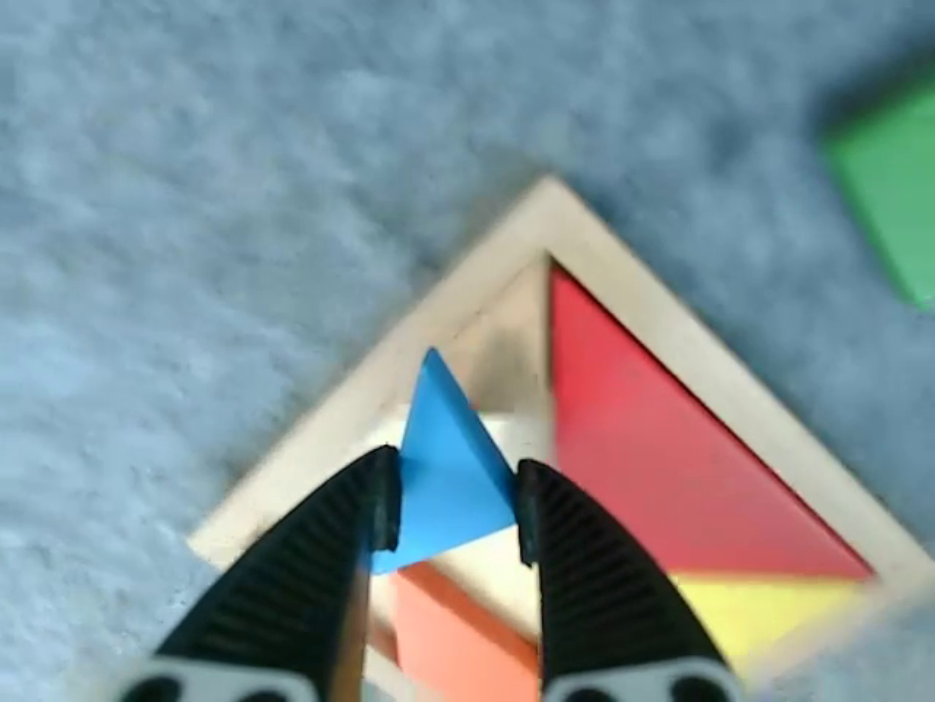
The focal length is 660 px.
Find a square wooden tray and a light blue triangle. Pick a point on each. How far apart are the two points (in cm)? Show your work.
Square wooden tray: at (439, 315), depth ≈ 12.9 cm
Light blue triangle: at (446, 458), depth ≈ 11.7 cm
Difference in the image plane ≈ 2.6 cm
Depth difference = 12.9 - 11.7 = 1.2 cm
Total distance = sqrt(difference in the image plane^2 + depth difference^2) = sqrt(2.6^2 + 1.2^2) = 2.9 cm
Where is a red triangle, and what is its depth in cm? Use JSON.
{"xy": [643, 455], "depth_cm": 13.5}
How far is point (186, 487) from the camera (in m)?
0.160
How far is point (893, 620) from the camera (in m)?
0.158
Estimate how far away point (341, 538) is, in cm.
9.7
